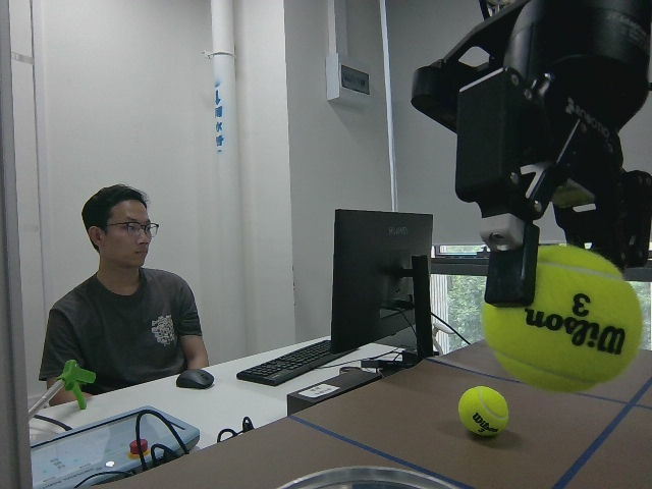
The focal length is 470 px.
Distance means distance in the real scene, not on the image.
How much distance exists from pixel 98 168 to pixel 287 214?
3.272ft

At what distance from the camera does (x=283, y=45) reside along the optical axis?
2.478 metres

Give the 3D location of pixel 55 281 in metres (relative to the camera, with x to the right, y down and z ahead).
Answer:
(-1.300, 0.169, 2.269)

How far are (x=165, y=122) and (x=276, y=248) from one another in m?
0.975

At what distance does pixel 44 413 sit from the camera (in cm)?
108.9

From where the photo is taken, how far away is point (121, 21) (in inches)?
99.45

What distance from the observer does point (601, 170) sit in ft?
0.807

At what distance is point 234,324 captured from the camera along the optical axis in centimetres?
266.4

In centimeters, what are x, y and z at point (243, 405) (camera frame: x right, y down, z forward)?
(-19.1, 37.1, 109.9)

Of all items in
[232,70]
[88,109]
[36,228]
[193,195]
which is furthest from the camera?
[193,195]

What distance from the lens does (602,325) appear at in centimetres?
20.7

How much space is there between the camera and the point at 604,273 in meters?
0.213

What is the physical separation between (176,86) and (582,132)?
2841mm

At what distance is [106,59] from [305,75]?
3.415ft

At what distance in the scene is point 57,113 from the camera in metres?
2.296

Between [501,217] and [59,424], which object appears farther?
[59,424]

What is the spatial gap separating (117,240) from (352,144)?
1.753 metres

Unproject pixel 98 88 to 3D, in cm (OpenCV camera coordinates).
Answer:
(-117.4, -81.8, 243.5)

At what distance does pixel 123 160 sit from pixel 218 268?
0.772m

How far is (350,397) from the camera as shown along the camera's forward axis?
0.843 metres

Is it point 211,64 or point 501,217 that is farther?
point 211,64

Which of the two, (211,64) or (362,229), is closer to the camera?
(362,229)

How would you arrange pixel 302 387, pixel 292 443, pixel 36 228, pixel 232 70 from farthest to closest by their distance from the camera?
pixel 232 70 > pixel 36 228 > pixel 302 387 > pixel 292 443
